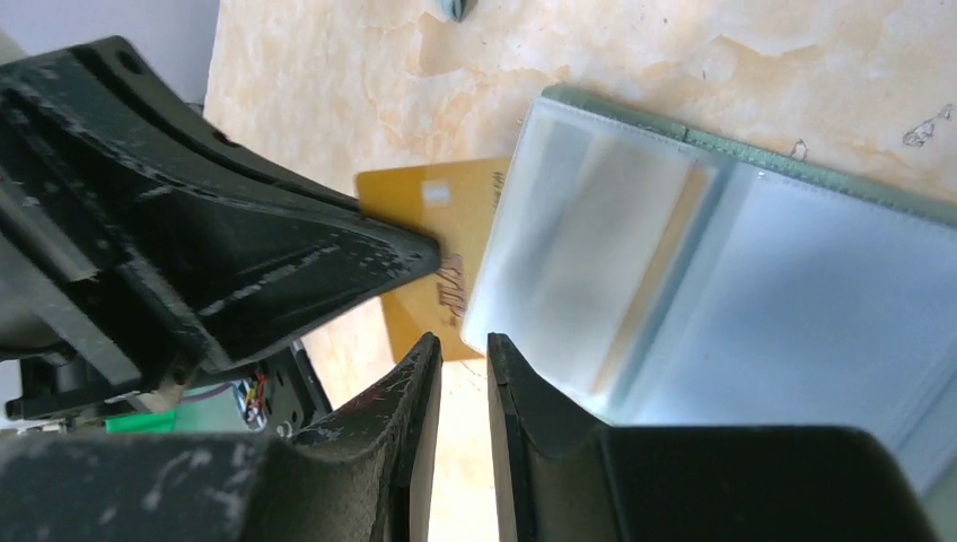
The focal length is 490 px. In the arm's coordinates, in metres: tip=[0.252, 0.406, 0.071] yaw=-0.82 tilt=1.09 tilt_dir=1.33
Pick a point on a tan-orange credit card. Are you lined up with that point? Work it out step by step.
Tan-orange credit card: pixel (437, 198)
Going straight down, the gripper lands at: (542, 329)
Gap right in the picture ~ -0.020 m
Gap up in the picture ~ 0.046 m
Picture right, in the arm's axes = (cos(yaw), sin(yaw)) = (cos(-0.82), sin(-0.82)) = (0.682, -0.731)
Picture up, in the arm's axes = (-sin(yaw), cos(yaw)) = (0.731, 0.682)
Move = gap right * picture right + gap up * picture up = -0.020 * (0.682, -0.731) + 0.046 * (0.731, 0.682) = (0.020, 0.046) m
Target = tip + move = (0.252, 0.406) + (0.020, 0.046) = (0.272, 0.452) m
Length of the move = sqrt(0.020**2 + 0.046**2) = 0.050 m
Lined up (within 0.02 m)? 0.050 >= 0.02, so no
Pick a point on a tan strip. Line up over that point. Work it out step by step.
Tan strip: pixel (695, 183)
Going straight down, the gripper lands at: (542, 329)
Gap right in the picture ~ 0.051 m
Gap up in the picture ~ 0.047 m
Picture right, in the arm's axes = (cos(yaw), sin(yaw)) = (cos(-0.82), sin(-0.82)) = (0.682, -0.731)
Picture up, in the arm's axes = (-sin(yaw), cos(yaw)) = (0.731, 0.682)
Move = gap right * picture right + gap up * picture up = 0.051 * (0.682, -0.731) + 0.047 * (0.731, 0.682) = (0.069, -0.005) m
Target = tip + move = (0.252, 0.406) + (0.069, -0.005) = (0.321, 0.401) m
Length of the move = sqrt(0.069**2 + (-0.005)**2) = 0.069 m
Lined up before the move (within 0.02 m)? 0.069 >= 0.02, so no
